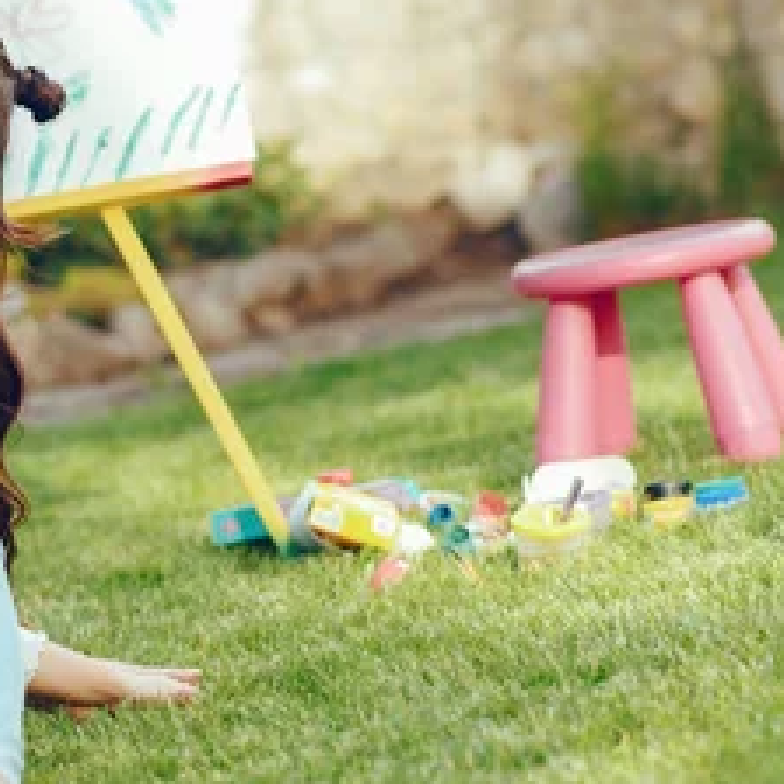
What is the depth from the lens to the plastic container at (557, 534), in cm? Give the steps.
Edges: (510, 529), (595, 529)
Physical size parallel to the image plane ≈ 11.3 cm
Apparent size = 595 - 510 = 85 px
Focal length ≈ 2440 px
Distance from the camera = focal length * physical size / apparent size = 2440 * 11.3 / 85 = 324.4 cm
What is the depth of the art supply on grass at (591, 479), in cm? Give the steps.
Edges: (522, 489), (637, 488)
Physical size parallel to the image plane ≈ 16.9 cm
Apparent size = sqrt((637 - 522)^2 + (489 - 488)^2) = 115 px
Distance from the camera = focal length * physical size / apparent size = 2440 * 16.9 / 115 = 358.6 cm
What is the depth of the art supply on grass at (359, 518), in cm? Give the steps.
Edges: (307, 509), (402, 525)
Physical size parallel to the image plane ≈ 13.8 cm
Apparent size = sqrt((402 - 307)^2 + (525 - 509)^2) = 96 px
Distance from the camera = focal length * physical size / apparent size = 2440 * 13.8 / 96 = 350.8 cm
